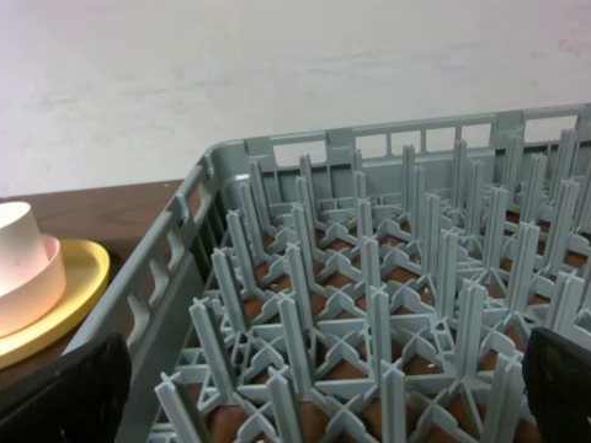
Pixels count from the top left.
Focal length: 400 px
| 3D distance between the spot at pixel (113, 396) and the spot at pixel (0, 234) | 341 mm. |
| the spot at pixel (96, 324) to the spot at pixel (159, 315) dist | 68 mm. |
| Euclidean the spot at pixel (517, 28)–the spot at pixel (344, 350) | 460 mm. |
